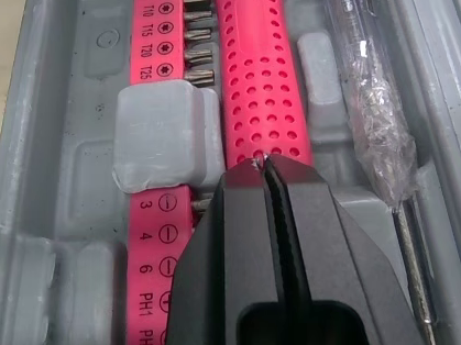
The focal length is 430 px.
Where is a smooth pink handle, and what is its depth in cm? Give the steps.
Location: (265, 119)
Edges: (221, 59), (290, 52)
Span in the image = √((290 − 221)² + (59 − 52)²) = 69 px
Real span ≈ 1.9 cm
Distance = focal length × real span / span in the image = 430 × 1.9 / 69 = 11.8 cm
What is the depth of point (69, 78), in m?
0.141
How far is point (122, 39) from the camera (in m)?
0.147
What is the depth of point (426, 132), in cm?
10.4
